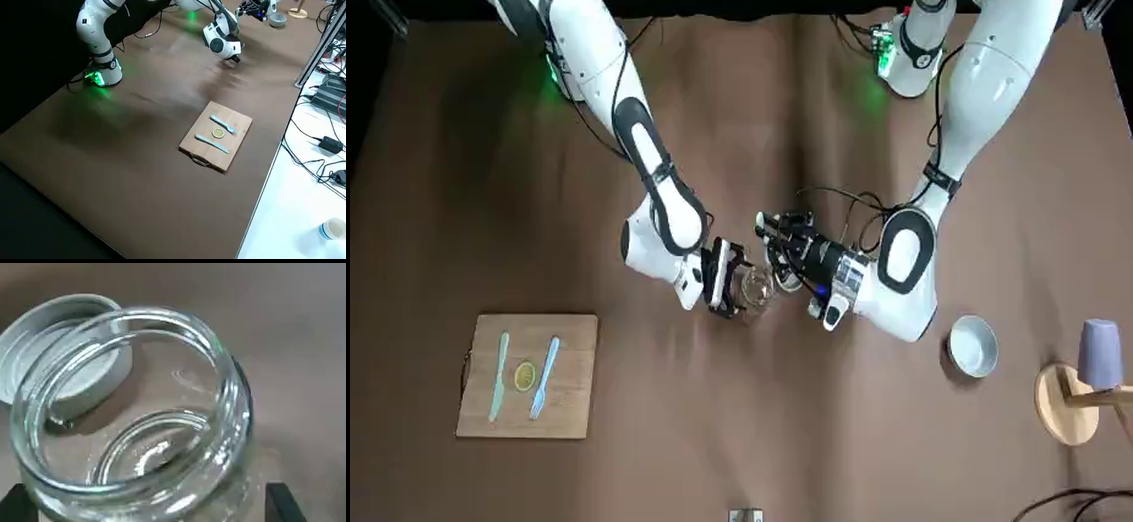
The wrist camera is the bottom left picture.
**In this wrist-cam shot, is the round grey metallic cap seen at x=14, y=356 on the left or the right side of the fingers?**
left

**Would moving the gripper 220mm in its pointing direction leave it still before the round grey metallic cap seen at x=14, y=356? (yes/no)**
no

